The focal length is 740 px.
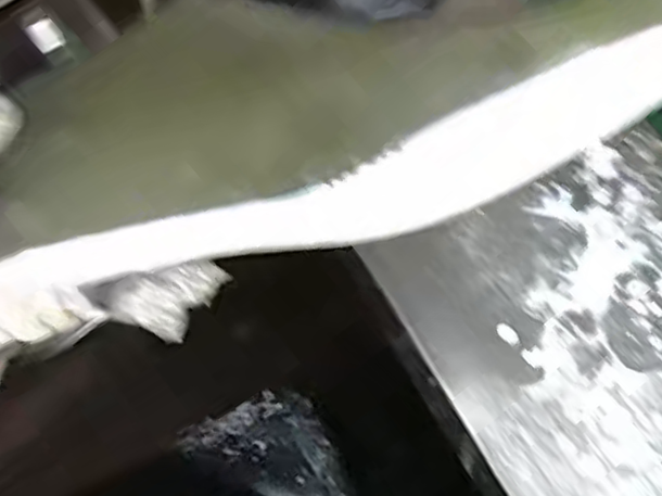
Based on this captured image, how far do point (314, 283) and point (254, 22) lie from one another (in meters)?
0.440

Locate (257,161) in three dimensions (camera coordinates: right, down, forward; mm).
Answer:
(-25, -30, 256)

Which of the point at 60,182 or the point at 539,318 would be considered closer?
the point at 60,182

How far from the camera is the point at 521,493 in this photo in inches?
14.98

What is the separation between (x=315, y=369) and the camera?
0.711 meters

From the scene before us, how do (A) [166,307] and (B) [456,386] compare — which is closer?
(A) [166,307]

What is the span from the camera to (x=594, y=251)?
44.2cm

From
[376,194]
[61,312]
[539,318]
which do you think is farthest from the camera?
[539,318]

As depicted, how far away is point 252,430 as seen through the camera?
0.595m

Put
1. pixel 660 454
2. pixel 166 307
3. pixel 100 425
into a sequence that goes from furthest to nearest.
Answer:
pixel 100 425
pixel 660 454
pixel 166 307

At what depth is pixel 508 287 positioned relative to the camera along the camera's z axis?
1.403ft

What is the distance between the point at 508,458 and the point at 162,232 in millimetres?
220

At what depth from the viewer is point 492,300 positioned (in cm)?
42.4

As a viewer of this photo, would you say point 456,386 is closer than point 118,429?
Yes

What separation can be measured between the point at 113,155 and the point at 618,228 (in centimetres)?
31.3

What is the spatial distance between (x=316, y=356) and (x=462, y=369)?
1.028 feet

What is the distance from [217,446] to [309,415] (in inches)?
3.29

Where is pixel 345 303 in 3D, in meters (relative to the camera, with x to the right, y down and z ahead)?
(0.014, 0.052, 0.702)

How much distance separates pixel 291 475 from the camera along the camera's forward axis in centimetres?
56.2

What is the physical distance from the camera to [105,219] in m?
0.270

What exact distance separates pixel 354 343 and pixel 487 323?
11.94 inches

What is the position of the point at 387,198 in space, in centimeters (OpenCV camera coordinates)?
(2.1, -1.8, 27.0)

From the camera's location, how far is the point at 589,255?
1.444ft
